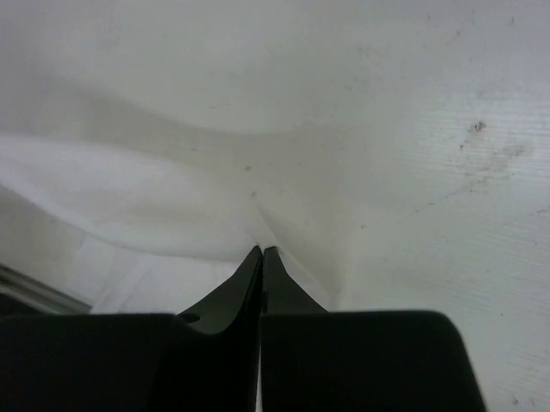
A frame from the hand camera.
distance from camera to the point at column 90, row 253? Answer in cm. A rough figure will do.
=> Depth: 43 centimeters.
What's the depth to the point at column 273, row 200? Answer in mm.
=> It's about 326 millimeters away.
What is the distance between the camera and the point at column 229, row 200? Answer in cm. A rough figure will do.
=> The depth is 34 centimeters.
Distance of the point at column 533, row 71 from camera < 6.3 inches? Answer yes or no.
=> no
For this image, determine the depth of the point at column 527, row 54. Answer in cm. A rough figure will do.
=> 24 centimeters or so.
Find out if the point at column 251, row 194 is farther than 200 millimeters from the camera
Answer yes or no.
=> yes
